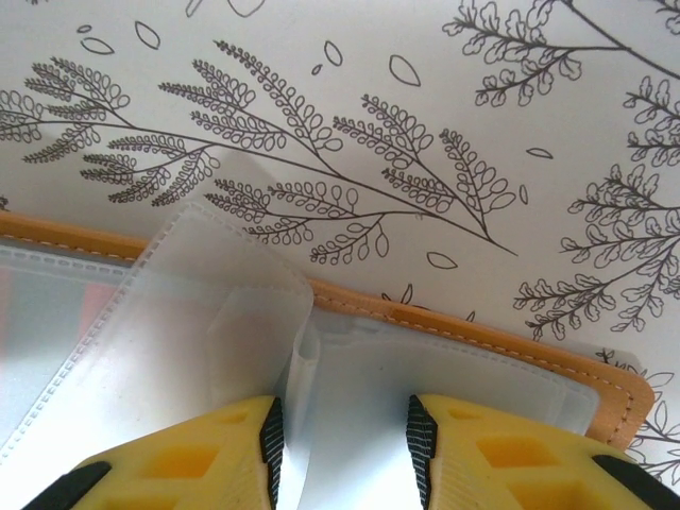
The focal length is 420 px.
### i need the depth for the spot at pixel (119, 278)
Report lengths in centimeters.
8.5 centimetres

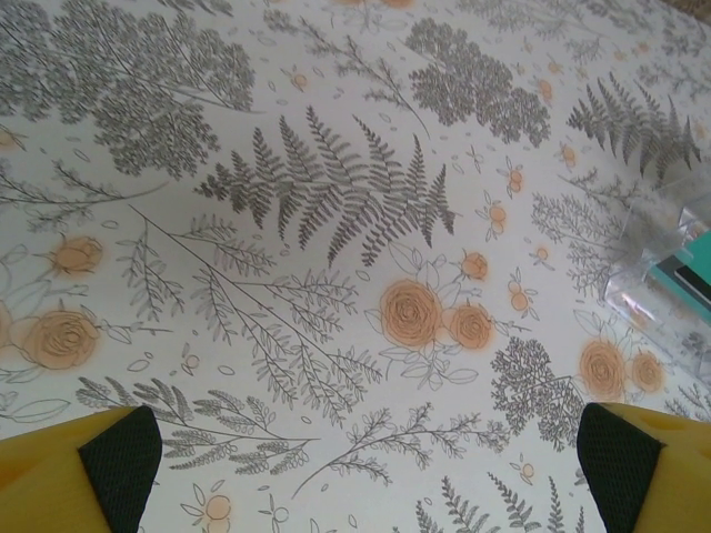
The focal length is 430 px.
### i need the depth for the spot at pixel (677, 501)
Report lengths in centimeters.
6.5 centimetres

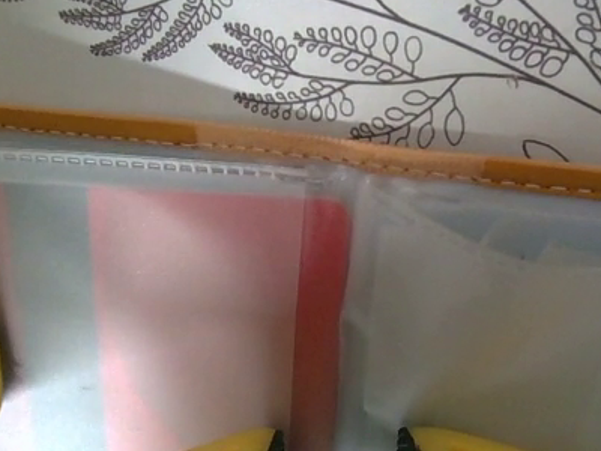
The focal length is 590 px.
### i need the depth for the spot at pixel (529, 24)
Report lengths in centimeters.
7.2 centimetres

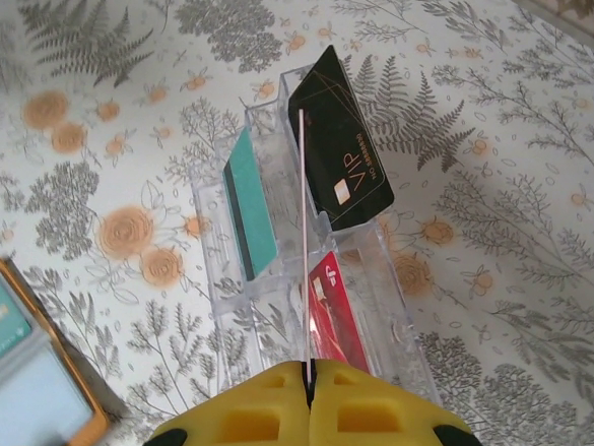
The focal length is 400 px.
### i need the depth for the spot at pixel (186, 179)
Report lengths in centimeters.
31.1 centimetres

